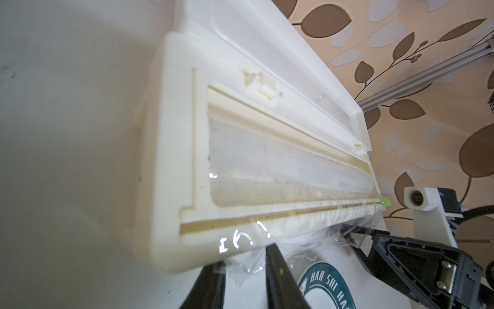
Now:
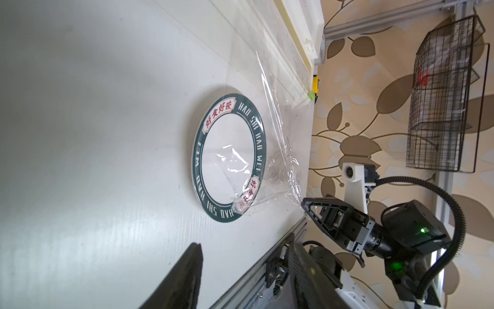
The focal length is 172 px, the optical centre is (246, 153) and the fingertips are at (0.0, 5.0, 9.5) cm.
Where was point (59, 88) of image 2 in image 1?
out of view
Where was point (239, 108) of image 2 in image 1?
[327, 282]
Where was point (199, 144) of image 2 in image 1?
out of view
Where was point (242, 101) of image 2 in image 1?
[329, 273]
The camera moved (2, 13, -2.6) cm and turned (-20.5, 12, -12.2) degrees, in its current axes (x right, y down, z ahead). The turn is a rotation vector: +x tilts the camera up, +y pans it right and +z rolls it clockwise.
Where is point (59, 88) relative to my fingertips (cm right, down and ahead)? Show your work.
In image 1: out of view, so can't triangulate
Estimated depth ≈ 11.6 cm
Right of the camera ≈ -12.6 cm
Down from the camera ≈ -4.1 cm
Offset = (right, down, depth) - fingertips = (-12.6, -4.1, 11.6) - (0.0, 5.0, 9.5) = (-12.6, -9.1, 2.1) cm
Between the fingers? no
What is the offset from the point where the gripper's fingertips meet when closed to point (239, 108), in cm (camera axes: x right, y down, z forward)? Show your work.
In image 1: (327, 282)
Lens distortion: small, but non-square pixels can throw off triangulation
Estimated depth ≈ 27.1 cm
Right of the camera ≈ -1.0 cm
Down from the camera ≈ -6.6 cm
Offset = (right, down, depth) - fingertips = (-1.0, -6.6, 27.1) - (0.0, 5.0, 9.5) = (-1.0, -11.6, 17.6) cm
Between the fingers? no
